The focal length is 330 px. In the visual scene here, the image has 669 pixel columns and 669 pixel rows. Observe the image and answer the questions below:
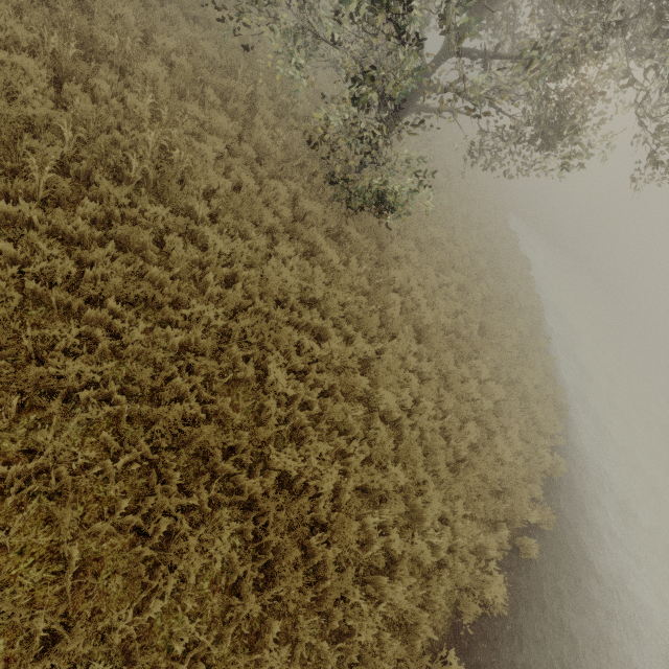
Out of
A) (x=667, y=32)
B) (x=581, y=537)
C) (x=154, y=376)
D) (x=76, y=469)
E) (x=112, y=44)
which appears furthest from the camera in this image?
(x=581, y=537)

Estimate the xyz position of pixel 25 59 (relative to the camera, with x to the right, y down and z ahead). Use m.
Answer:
(-4.69, -4.18, 5.08)

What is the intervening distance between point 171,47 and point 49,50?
329 cm

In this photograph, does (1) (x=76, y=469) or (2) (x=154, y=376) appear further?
(2) (x=154, y=376)

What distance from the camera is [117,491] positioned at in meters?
3.83

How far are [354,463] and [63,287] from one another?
501 cm

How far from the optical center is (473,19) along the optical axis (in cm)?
522

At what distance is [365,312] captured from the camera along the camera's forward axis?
25.4ft

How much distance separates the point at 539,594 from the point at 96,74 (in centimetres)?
1466

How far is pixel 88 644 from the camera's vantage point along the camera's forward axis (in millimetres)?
3053

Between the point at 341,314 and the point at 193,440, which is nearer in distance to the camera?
the point at 193,440

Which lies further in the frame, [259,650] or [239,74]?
[239,74]

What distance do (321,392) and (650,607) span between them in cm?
1460

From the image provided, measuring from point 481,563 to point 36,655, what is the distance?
6.80 meters

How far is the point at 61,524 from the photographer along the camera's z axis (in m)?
3.36

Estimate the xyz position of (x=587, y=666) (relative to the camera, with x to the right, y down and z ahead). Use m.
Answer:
(5.85, 7.66, 7.72)

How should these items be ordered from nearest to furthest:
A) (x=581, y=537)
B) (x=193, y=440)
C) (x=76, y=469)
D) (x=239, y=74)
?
(x=76, y=469)
(x=193, y=440)
(x=239, y=74)
(x=581, y=537)

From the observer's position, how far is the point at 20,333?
3648 millimetres

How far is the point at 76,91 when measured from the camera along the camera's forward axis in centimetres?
575

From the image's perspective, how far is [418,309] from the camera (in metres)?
9.94

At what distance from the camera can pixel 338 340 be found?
22.2 ft

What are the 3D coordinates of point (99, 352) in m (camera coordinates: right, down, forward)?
(-3.06, 0.24, 4.37)

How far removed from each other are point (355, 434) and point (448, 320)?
604 centimetres
